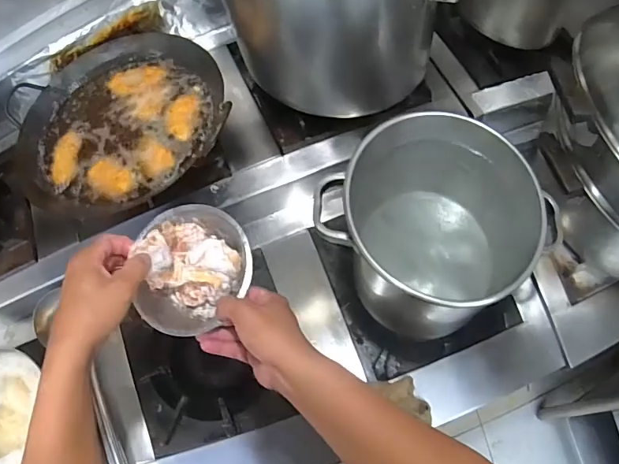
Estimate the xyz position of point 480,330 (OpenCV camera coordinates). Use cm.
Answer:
(30.5, 16.0, 80.3)

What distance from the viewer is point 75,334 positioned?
402 mm

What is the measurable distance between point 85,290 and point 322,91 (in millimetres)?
539

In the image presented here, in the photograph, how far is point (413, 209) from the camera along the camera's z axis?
0.800 m

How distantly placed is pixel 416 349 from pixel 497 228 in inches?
10.08

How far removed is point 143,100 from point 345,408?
0.646 metres

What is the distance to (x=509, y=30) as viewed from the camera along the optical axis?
83.7cm

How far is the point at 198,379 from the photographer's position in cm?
81.9

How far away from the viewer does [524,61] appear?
87.8 centimetres

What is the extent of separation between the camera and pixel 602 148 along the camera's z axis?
607 millimetres

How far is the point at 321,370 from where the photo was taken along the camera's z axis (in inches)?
17.63

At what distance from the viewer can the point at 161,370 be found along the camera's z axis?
81.9 cm

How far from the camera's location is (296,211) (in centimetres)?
90.9

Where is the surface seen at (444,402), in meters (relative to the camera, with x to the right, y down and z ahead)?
(0.231, 0.269, 0.745)

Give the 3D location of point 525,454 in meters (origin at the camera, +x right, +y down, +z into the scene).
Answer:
(0.715, 0.647, 1.303)

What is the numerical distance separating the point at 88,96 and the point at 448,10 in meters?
0.767
